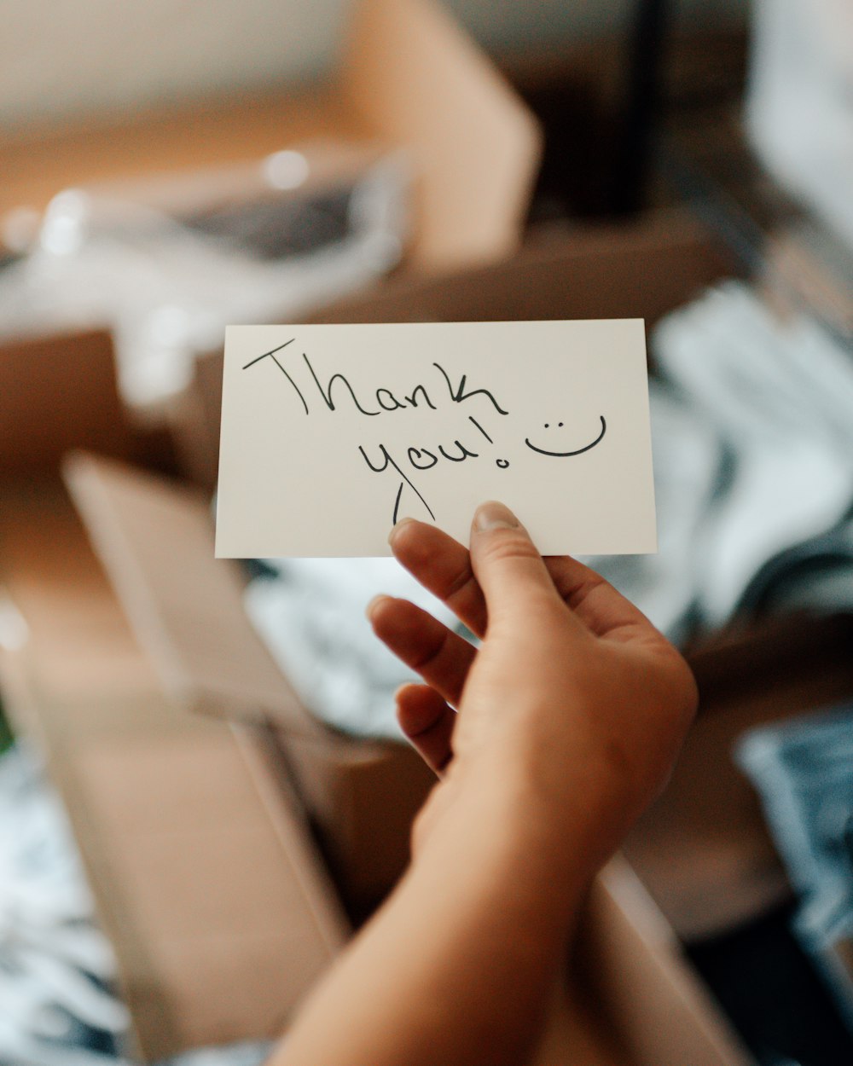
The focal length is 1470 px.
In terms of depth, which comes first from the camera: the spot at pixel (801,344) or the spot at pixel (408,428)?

the spot at pixel (408,428)

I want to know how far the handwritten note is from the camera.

roughly 32.4 cm

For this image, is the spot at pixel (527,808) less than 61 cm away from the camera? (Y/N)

Y

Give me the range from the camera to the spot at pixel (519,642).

roughly 31.5 cm

